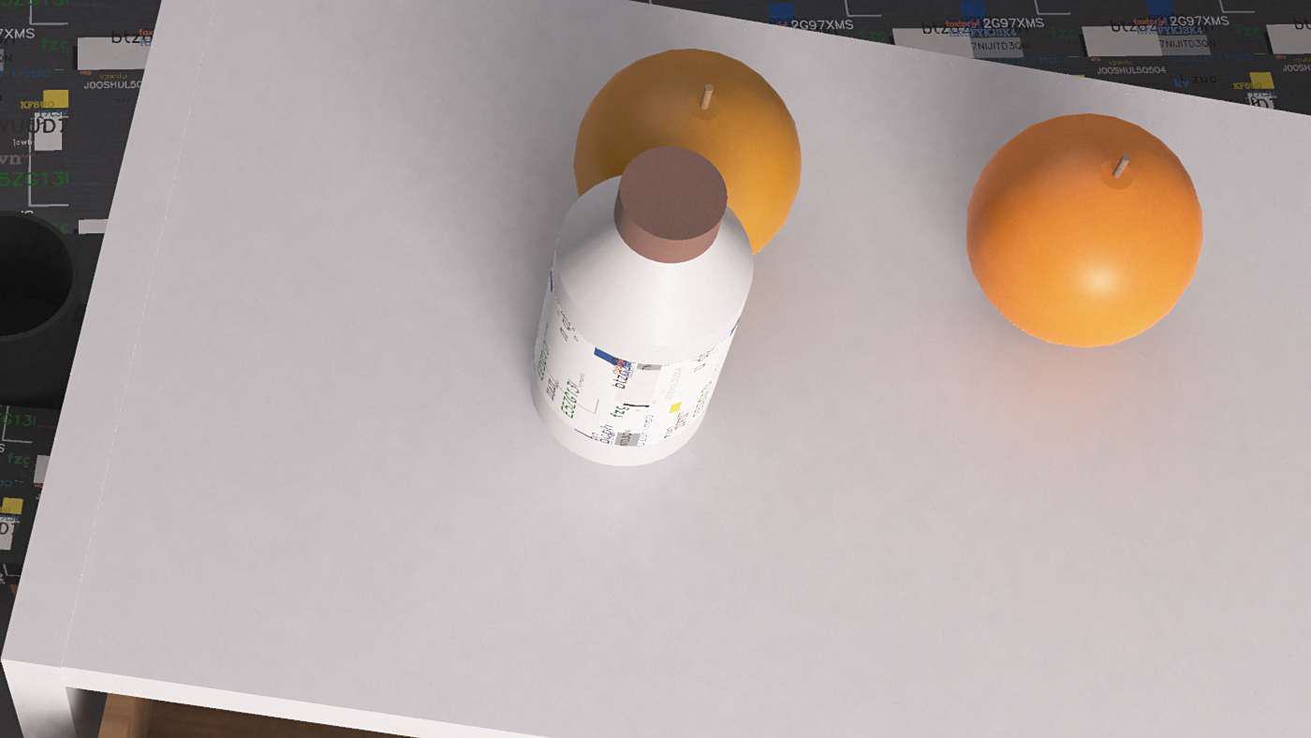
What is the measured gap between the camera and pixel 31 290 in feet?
4.12

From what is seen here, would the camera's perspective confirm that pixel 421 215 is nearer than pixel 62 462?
No

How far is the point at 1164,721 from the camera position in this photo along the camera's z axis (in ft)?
2.44

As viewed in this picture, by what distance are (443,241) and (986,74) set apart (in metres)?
0.20

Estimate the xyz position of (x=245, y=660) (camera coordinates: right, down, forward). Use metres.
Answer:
(-0.120, 0.086, 0.711)

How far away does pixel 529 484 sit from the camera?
74.9 cm

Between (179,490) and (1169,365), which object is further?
(1169,365)

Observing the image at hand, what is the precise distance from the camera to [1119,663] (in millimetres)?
749

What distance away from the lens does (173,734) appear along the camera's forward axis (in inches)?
30.96

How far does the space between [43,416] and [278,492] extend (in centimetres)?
50.9

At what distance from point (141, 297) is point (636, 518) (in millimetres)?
170

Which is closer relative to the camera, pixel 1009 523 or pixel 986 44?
pixel 1009 523

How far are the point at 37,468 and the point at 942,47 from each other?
1285 mm

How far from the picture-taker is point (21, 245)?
3.986 ft

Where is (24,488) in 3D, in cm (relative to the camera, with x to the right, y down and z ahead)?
(-31.0, 5.9, 118.9)

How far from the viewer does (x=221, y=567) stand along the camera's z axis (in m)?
0.72

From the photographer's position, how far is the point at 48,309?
1263 mm
